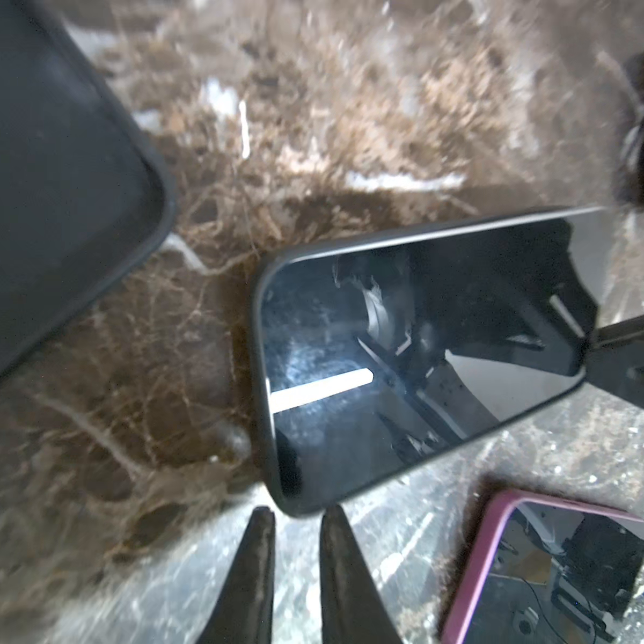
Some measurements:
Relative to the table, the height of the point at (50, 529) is 0.0 in.
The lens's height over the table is 3.8 in.
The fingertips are 0.7 in off the table.
